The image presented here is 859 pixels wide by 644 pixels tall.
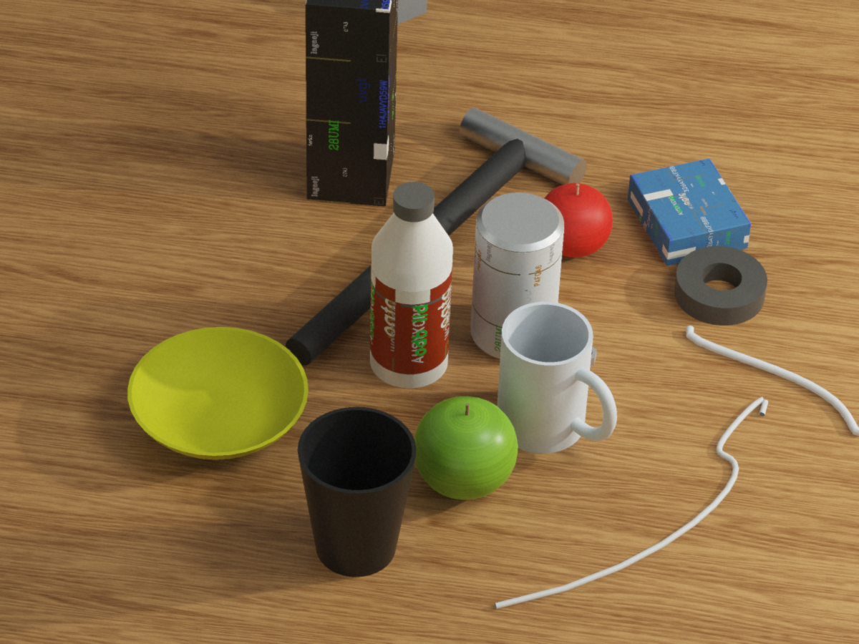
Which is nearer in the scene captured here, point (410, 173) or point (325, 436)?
point (325, 436)

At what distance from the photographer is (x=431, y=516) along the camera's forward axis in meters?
1.965

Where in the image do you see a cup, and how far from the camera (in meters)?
[356, 463], 1.928 meters

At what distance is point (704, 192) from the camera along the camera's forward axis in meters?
2.187

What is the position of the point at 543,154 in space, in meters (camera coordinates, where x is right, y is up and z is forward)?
(0.094, 0.138, 2.222)

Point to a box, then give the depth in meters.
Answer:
(688, 210), 2.171 meters

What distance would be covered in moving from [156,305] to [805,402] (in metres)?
0.510

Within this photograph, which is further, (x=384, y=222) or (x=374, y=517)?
(x=384, y=222)

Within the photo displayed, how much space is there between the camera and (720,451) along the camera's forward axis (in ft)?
6.605

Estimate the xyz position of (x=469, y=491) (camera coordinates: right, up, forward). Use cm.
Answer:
(2.9, -12.3, 194.5)

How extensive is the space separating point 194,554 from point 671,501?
13.82 inches

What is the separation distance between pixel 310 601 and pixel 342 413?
0.135 m

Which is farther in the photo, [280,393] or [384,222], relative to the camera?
[384,222]

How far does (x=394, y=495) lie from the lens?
1860 mm

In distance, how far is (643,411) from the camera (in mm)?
2047

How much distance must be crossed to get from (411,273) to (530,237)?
3.78 inches

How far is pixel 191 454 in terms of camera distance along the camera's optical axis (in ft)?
6.450

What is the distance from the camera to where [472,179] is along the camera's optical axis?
2195 millimetres

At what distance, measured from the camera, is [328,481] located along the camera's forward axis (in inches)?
75.94
